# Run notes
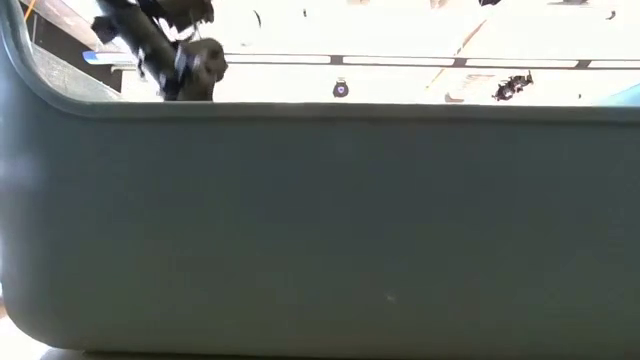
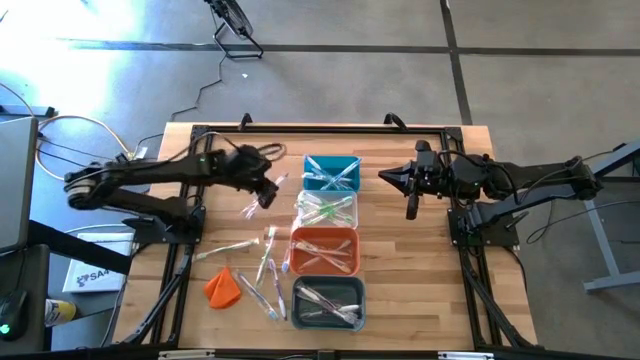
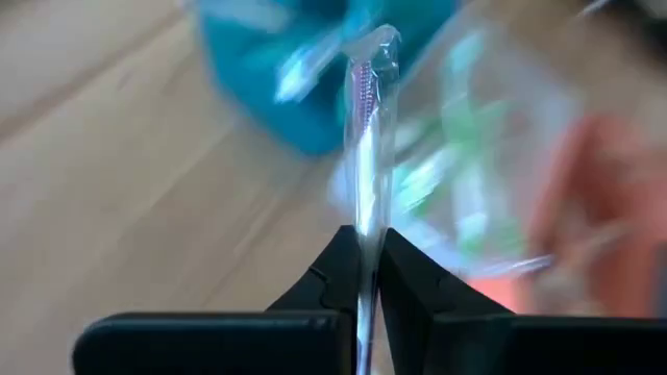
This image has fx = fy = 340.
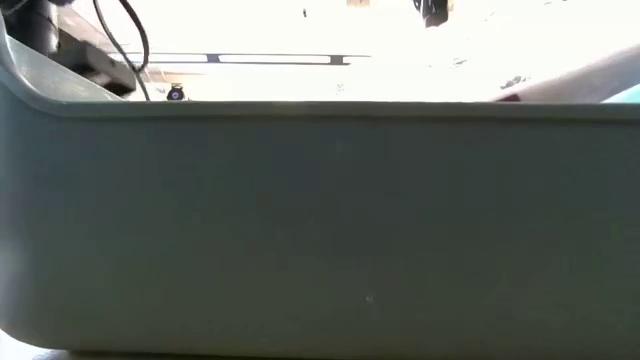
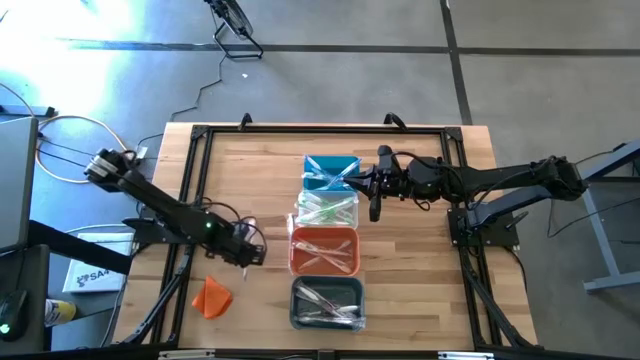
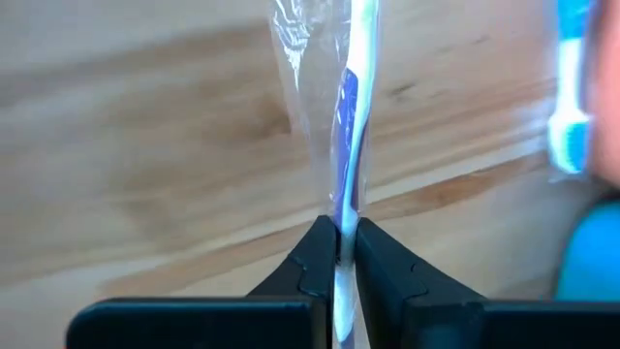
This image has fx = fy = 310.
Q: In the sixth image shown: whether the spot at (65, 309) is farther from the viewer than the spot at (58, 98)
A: yes
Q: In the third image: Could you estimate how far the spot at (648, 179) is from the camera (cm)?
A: roughly 29 centimeters
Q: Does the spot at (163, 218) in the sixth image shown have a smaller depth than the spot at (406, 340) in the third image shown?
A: no
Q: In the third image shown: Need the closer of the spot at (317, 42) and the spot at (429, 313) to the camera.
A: the spot at (429, 313)
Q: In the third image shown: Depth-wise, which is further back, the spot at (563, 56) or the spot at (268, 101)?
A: the spot at (563, 56)
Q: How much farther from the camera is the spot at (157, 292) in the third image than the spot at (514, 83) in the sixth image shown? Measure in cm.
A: 5 centimeters
